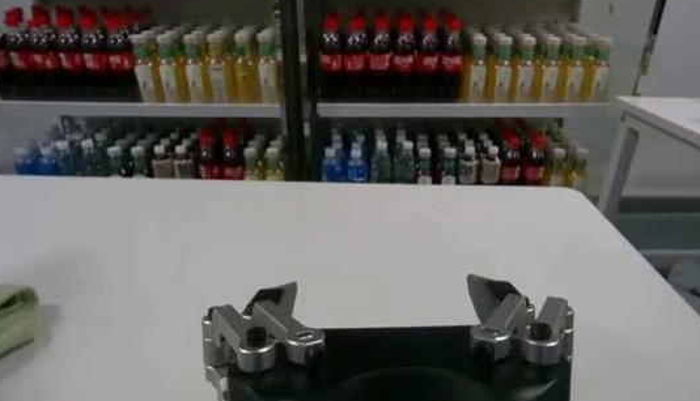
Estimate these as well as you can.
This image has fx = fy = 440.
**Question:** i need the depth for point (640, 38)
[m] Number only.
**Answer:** 1.12

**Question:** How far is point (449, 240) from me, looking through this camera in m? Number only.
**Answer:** 0.49

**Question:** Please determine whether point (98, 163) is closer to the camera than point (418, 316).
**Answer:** no

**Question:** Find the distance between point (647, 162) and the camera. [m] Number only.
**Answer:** 1.96

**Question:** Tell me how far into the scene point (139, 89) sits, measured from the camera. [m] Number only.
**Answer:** 1.34

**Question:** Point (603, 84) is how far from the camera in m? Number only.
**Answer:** 1.24

